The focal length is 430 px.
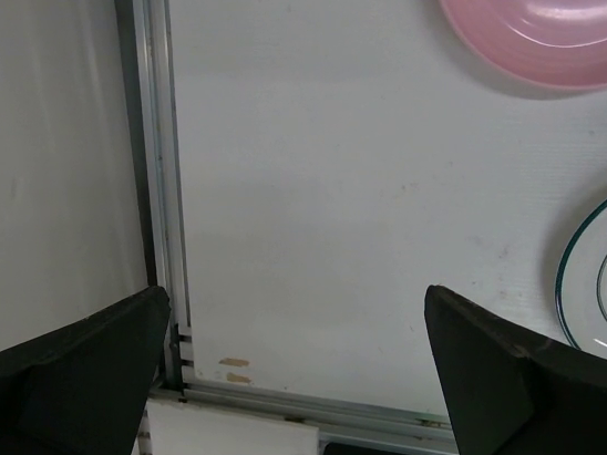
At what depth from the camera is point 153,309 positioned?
0.139 metres

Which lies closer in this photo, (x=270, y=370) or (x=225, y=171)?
(x=225, y=171)

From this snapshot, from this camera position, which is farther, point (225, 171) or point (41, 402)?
point (225, 171)

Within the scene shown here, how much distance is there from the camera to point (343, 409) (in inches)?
16.24

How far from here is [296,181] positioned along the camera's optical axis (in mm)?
370

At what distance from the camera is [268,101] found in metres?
0.360

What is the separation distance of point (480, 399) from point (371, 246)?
0.883 feet

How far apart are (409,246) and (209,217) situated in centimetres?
17.9

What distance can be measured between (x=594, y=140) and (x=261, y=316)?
30.6cm

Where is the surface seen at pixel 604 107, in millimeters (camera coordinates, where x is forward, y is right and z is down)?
(303, 212, -84)

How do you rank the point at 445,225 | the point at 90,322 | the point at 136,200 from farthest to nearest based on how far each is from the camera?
the point at 136,200, the point at 445,225, the point at 90,322

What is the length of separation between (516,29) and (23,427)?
34.5 centimetres

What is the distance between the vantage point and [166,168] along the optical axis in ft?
1.359

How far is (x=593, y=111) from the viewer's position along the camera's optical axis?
30.5 cm

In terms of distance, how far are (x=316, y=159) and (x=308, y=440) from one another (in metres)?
0.276

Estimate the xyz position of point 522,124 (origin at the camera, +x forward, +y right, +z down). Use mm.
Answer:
(318, 161, -76)

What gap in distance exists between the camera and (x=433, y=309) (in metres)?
0.139

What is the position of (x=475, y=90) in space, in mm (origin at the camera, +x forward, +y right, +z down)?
(321, 127, -101)

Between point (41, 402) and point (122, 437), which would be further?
point (122, 437)

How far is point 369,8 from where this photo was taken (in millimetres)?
325

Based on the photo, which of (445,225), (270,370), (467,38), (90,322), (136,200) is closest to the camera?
(90,322)

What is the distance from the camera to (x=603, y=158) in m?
0.311

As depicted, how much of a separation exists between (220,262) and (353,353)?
0.490 feet
